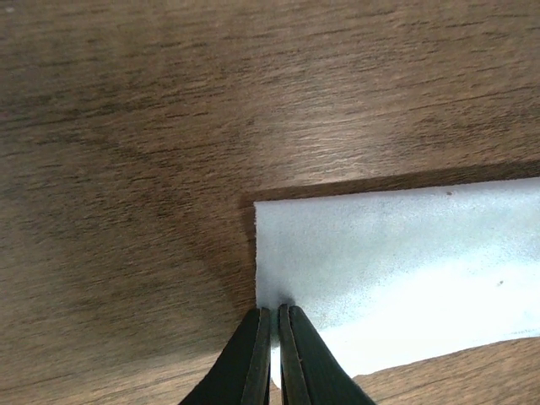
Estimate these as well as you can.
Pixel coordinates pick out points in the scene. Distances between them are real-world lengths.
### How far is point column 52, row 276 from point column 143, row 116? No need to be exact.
4 centimetres

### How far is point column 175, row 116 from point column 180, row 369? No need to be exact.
7 centimetres

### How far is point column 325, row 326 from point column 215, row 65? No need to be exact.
8 centimetres

